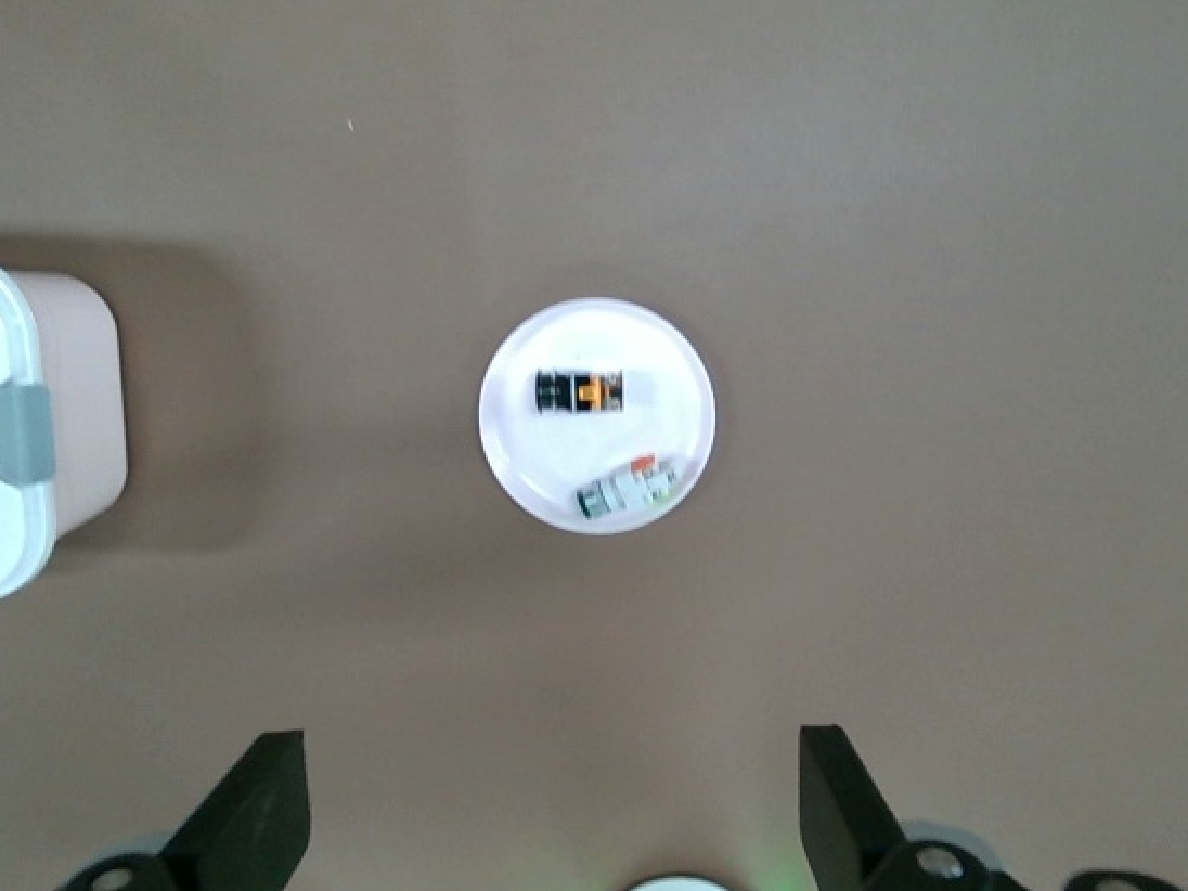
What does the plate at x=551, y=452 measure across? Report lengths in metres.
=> Approx. 0.184 metres.
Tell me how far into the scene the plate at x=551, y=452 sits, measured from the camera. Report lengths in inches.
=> Approx. 26.5 inches.
